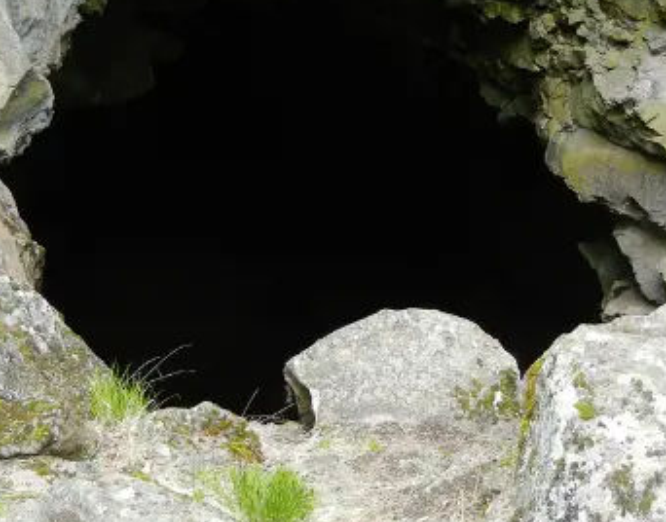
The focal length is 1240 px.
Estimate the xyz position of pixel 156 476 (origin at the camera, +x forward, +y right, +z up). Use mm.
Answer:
(3882, -548, -669)

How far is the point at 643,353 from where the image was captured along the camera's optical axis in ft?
10.6

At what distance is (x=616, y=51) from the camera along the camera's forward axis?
30.4ft

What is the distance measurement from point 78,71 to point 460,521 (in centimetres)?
676

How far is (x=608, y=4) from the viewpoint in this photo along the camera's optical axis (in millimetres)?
9259

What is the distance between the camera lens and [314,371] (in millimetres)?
4834

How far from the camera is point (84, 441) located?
399cm

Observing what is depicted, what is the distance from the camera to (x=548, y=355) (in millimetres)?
3319

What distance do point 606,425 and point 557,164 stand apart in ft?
22.2

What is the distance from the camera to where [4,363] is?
404 cm

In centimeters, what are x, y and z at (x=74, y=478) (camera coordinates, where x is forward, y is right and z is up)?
(368, -76, -64)

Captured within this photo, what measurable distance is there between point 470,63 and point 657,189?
214 cm

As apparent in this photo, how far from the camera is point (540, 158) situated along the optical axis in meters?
12.4

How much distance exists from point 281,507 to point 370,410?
1.04 metres

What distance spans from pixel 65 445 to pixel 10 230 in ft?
6.10

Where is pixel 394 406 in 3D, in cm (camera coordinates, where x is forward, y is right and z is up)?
(466, 23, -54)

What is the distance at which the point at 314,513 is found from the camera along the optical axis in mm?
3865
